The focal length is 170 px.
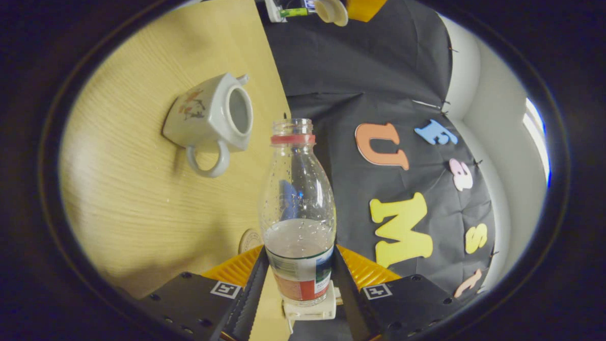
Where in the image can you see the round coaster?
(250, 240)

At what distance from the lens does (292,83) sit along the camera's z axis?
867mm

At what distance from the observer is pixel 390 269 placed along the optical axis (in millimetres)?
467

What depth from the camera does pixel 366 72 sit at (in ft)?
2.60

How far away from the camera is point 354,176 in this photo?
686 mm

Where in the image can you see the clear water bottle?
(297, 212)

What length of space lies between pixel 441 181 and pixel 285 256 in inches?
38.58

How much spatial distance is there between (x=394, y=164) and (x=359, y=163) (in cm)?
19.2

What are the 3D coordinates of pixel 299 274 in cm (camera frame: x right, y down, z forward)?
(-0.2, 9.1, 10.2)

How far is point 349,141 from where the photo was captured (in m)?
0.77

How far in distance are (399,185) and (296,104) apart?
0.76 metres

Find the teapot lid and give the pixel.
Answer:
[332, 9]

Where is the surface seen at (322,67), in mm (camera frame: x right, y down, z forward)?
(116, -695, 778)

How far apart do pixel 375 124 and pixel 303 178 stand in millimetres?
902

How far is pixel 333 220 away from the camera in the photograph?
0.365ft

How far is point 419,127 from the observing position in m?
0.88

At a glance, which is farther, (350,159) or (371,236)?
(350,159)

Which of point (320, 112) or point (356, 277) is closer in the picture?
point (356, 277)

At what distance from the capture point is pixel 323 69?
2.586 ft

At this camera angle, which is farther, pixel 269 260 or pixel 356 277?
pixel 269 260
